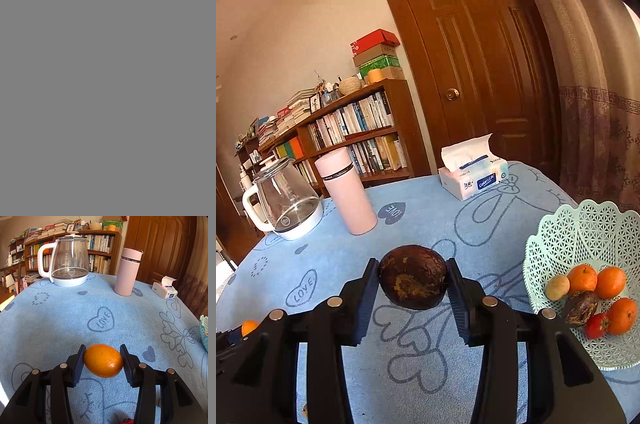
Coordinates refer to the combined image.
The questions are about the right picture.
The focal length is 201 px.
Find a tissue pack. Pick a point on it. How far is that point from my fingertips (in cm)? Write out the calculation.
Where the fingertips would meet: at (412, 269), depth ≈ 12.9 cm
Tissue pack: at (473, 181), depth ≈ 36.5 cm
Forward = object depth − fingertip depth = 36.5 − 12.9 = 23.6 cm
Right of the fingertips ≈ 11.8 cm
Down from the fingertips ≈ -9.8 cm
Distance = √(forward² + right² + down²) = √(23.6² + 11.8² + (-9.8)²) = 28.1 cm
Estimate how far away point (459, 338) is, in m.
0.170
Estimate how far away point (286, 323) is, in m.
0.061
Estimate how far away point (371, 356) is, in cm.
17.4
